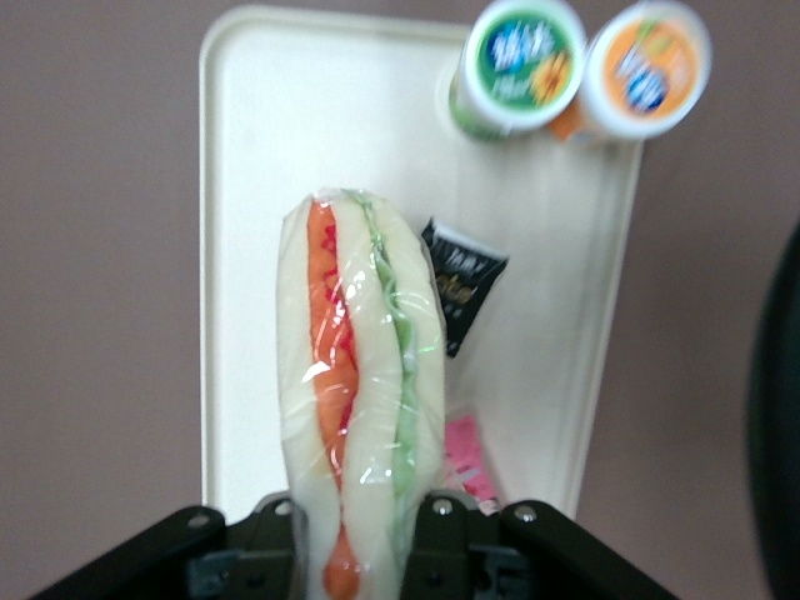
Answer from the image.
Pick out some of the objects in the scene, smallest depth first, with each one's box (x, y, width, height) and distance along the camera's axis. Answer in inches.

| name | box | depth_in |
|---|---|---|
| green chip canister | [450, 0, 136, 138] | 8.3 |
| orange chip canister | [550, 0, 161, 140] | 8.3 |
| black condiment packet | [422, 219, 87, 139] | 11.2 |
| white plastic tray | [200, 8, 441, 512] | 11.4 |
| pink packet | [445, 415, 54, 99] | 12.1 |

